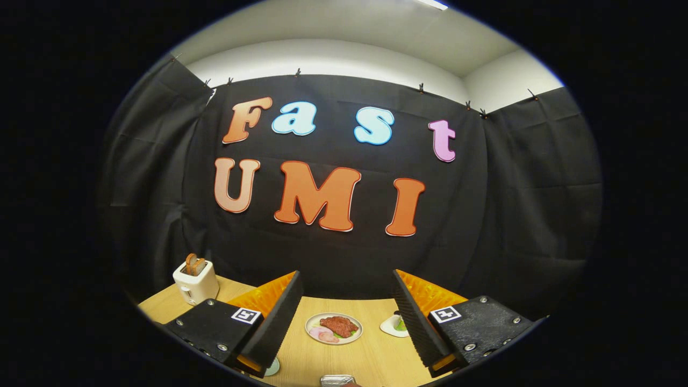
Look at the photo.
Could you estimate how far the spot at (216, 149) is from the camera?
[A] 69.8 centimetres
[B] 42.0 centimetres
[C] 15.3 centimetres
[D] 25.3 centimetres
A
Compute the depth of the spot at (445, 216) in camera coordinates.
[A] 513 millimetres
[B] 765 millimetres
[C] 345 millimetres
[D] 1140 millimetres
B
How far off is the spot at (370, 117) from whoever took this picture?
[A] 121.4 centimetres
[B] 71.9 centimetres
B
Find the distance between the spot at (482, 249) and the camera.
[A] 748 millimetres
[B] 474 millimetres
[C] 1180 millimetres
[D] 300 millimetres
A
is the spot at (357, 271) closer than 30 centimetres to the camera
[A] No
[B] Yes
A
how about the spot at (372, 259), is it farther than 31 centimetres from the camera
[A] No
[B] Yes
B
